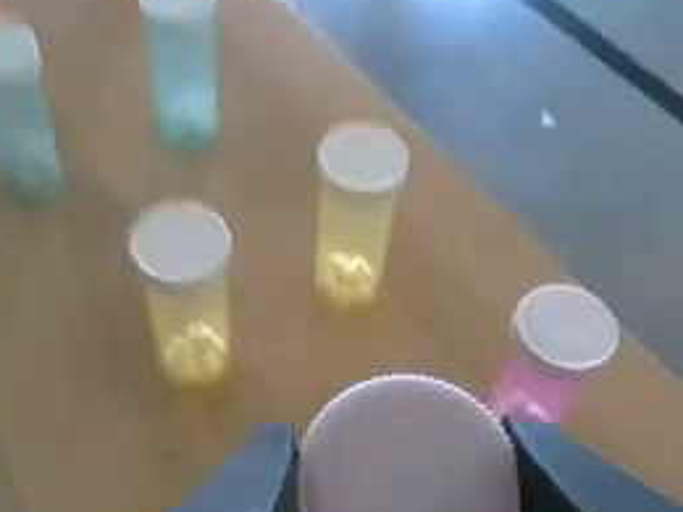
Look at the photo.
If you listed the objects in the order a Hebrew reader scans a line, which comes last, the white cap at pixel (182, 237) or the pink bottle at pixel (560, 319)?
the white cap
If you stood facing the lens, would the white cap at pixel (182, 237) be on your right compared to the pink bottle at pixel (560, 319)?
yes
